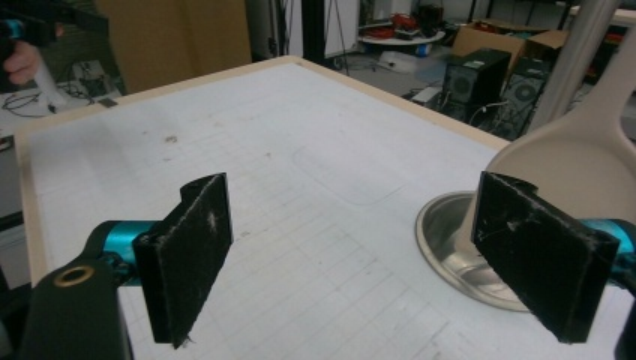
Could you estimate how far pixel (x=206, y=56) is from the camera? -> 181.7 cm
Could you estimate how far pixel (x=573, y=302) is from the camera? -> 6.2 cm
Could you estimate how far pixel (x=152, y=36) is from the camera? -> 162.0 cm
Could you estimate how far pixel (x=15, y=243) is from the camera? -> 125.3 cm
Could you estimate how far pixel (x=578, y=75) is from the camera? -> 20.7 cm
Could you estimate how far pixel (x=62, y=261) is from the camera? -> 30.5 cm
